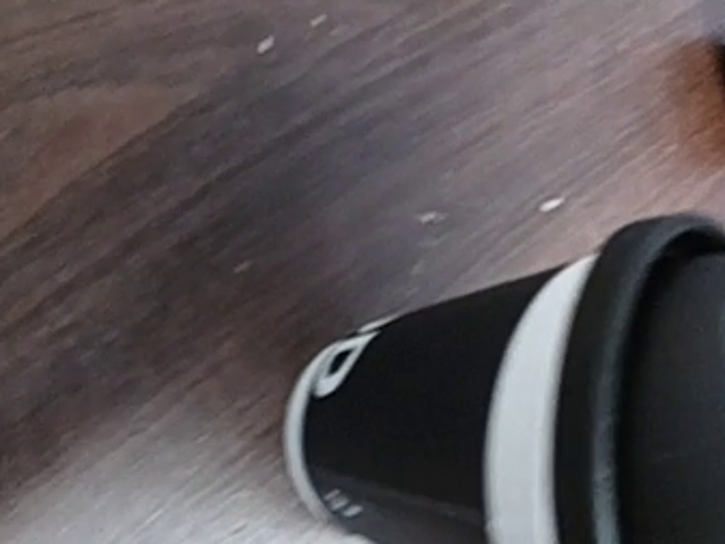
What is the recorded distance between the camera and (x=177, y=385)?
7.10 inches

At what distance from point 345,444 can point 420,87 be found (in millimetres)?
130

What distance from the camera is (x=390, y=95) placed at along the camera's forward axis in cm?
23.2

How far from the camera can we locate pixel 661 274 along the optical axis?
0.11 meters

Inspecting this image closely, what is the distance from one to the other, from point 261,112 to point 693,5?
291 millimetres

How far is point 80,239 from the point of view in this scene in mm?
172

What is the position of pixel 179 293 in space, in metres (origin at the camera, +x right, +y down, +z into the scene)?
(-0.048, 0.005, 0.185)

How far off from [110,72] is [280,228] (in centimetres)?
6.5

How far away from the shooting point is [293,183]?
208 millimetres

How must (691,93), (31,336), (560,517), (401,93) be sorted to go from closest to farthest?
(560,517), (31,336), (401,93), (691,93)

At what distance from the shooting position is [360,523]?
171mm

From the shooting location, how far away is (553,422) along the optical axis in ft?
0.34

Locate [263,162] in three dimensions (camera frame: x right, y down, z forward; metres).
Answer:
(-0.028, -0.031, 0.204)

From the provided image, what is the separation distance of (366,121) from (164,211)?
2.91 inches

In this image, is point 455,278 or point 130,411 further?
point 455,278

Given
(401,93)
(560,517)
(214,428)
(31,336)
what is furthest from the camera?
(401,93)

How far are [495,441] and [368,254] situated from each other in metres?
0.11

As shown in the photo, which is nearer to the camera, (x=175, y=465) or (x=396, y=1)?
(x=175, y=465)

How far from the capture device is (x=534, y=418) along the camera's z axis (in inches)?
4.26

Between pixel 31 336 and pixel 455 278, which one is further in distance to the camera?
pixel 455 278

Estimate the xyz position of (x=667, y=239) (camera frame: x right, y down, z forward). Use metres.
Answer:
(0.051, -0.006, 0.115)

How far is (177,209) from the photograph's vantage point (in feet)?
0.61

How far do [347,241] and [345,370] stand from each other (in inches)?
1.98
